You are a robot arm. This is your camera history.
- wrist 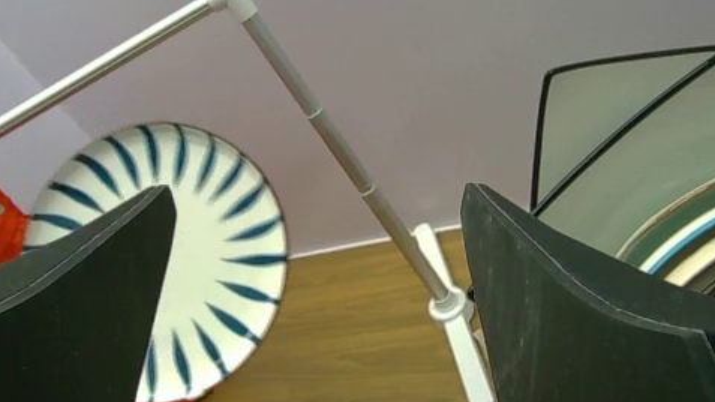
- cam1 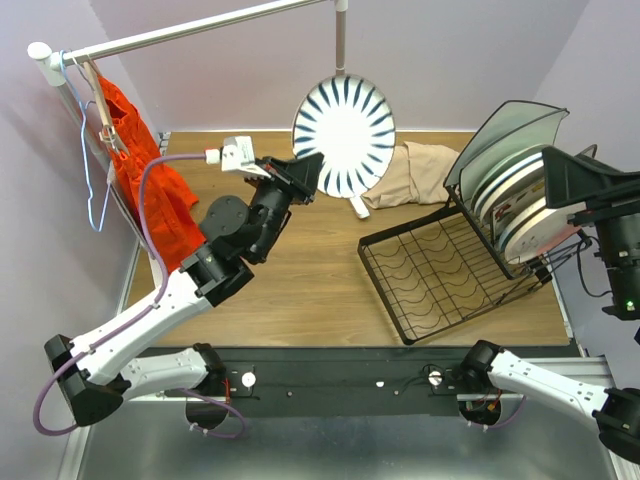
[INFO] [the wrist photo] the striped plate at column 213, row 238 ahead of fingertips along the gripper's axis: 139 mm
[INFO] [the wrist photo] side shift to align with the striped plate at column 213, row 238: left: 87 mm
